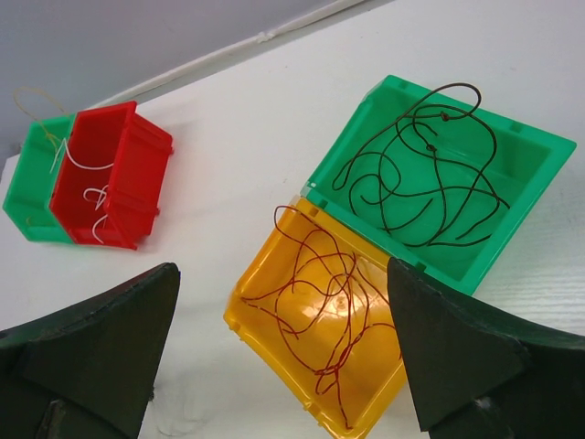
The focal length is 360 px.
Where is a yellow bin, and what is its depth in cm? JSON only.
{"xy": [297, 342], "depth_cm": 31.9}
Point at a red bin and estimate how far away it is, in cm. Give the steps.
Location: (86, 205)
Endpoints: (94, 244), (134, 101)
Apparent size = √((134 - 94)² + (244 - 101)²) = 148 px
Actual size ≈ 19.1 cm
Depth = focal length × actual size / apparent size = 360 × 19.1 / 148 = 46.5 cm
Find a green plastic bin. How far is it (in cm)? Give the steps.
Location: (29, 194)
Endpoints: (37, 241), (39, 123)
Apparent size = √((39 - 37)² + (241 - 123)²) = 118 px
Actual size ≈ 17.9 cm
Depth = focal length × actual size / apparent size = 360 × 17.9 / 118 = 54.6 cm
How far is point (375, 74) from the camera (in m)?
0.39
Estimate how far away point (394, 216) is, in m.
0.33
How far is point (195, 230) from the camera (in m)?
0.45
